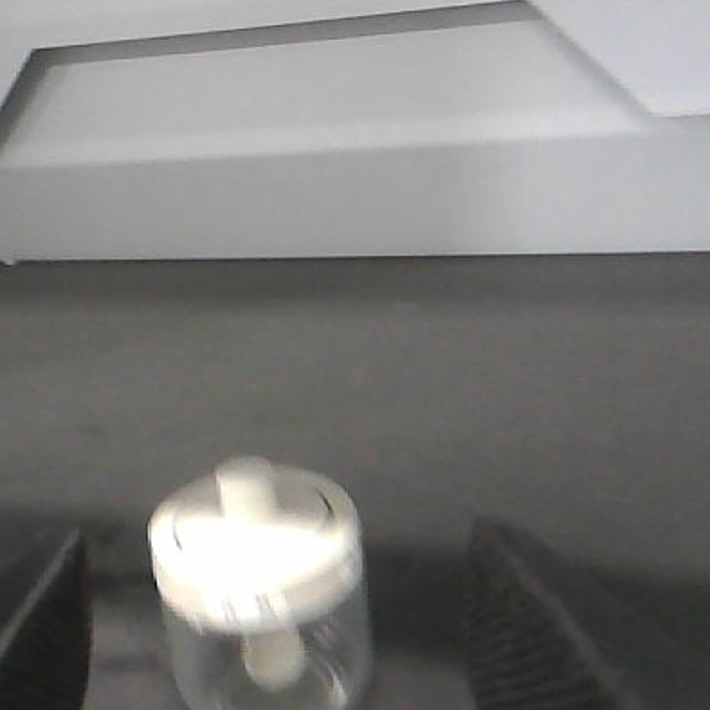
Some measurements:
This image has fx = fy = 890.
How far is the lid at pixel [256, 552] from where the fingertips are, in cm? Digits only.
21.4
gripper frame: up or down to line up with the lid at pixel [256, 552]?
down
